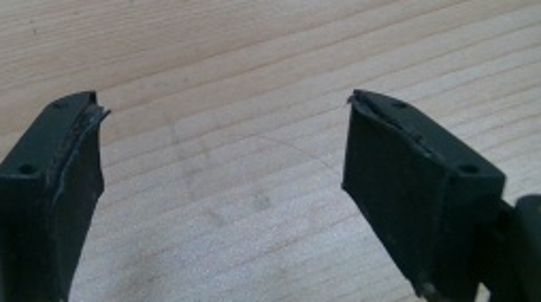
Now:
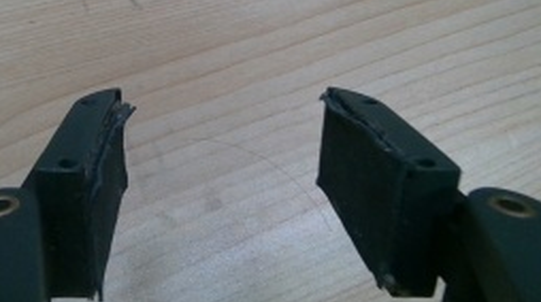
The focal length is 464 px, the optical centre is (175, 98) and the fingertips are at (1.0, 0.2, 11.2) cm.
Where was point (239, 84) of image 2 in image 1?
[290, 78]
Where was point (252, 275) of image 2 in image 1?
[302, 278]
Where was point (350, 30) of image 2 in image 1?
[406, 25]
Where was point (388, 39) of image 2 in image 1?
[447, 35]
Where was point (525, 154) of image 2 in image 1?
out of view
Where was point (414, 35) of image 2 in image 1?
[475, 31]
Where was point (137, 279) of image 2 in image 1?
[179, 279]
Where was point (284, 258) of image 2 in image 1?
[337, 261]
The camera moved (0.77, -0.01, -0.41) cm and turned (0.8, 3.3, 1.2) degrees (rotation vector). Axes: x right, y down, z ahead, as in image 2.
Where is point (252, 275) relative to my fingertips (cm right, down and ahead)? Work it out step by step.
In image 1: (302, 278)
Lens distortion: small
Corrected for the turn = (302, 278) rotated by (-0.8, -3.3, -1.2) degrees = (278, 280)
Disparity in x = 278 - 252 = 26 px
Pixels from centre = 278 - 175 = 103 px
Depth = (focal length × move right - pixels from centre × move ahead) / disparity = (464 × 0.77 - 103 × (-0.41)) / 26 = (357.28 - (-42.23)) / 26 = 399.51 / 26 = 15.4 cm
Right of the camera = (x - centre x) × depth / focal length = (252 - 175) × 15.4 / 464 = 2.6 cm
Down from the camera = (y - centre y) × depth / focal length = (275 - 98) × 15.4 / 464 = 5.9 cm
Offset = (right, down, depth) - fingertips = (2.6, 5.9, 15.4) - (1.0, 0.2, 11.2) = (1.6, 5.7, 4.2) cm
If I closed now, would that point be between the fingertips? no
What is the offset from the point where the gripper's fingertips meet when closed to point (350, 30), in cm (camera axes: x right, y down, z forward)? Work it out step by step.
In image 1: (406, 25)
Lens distortion: small
Corrected for the turn = (406, 25) rotated by (-0.8, -3.3, -1.2) degrees = (372, 29)
Disparity in x = 372 - 350 = 22 px
Pixels from centre = 372 - 175 = 197 px
Depth = (focal length × move right - pixels from centre × move ahead) / disparity = (464 × 0.77 - 197 × (-0.41)) / 22 = (357.28 - (-80.77)) / 22 = 438.05 / 22 = 19.9 cm
Right of the camera = (x - centre x) × depth / focal length = (350 - 175) × 19.9 / 464 = 7.5 cm
Down from the camera = (y - centre y) × depth / focal length = (30 - 98) × 19.9 / 464 = -2.9 cm
Offset = (right, down, depth) - fingertips = (7.5, -2.9, 19.9) - (1.0, 0.2, 11.2) = (6.5, -3.1, 8.7) cm
If I closed now, would that point be between the fingertips? no
